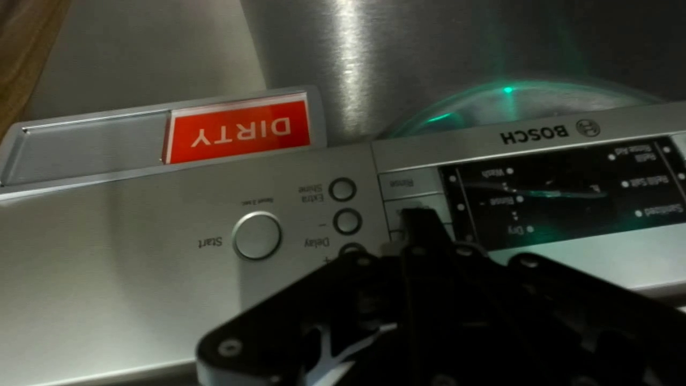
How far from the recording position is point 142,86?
0.25 meters

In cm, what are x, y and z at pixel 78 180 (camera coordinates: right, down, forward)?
(-13.5, -0.7, 19.8)

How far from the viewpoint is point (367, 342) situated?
120 millimetres

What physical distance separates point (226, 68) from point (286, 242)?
0.14 metres

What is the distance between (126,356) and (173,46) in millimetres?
201

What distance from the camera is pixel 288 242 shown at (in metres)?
0.18

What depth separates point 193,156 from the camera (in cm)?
20.9

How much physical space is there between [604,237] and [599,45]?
0.15 meters

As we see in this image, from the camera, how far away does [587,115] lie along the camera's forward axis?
8.03 inches

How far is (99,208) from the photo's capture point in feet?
0.62

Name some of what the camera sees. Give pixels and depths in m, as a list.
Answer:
- round Start button [257, 236]: 0.178 m
- red DIRTY sign [239, 131]: 0.218 m
- Rinse button [410, 183]: 0.187 m
- dark display [568, 193]: 0.185 m

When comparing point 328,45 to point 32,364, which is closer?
point 32,364

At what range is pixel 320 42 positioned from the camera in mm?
268

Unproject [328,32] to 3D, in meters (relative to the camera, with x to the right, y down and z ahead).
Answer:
(-0.012, -0.113, 0.274)

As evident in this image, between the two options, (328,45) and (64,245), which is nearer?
(64,245)

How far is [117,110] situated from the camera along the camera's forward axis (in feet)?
0.74

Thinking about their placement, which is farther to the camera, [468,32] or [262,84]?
[468,32]

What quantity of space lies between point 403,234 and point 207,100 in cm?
14.5
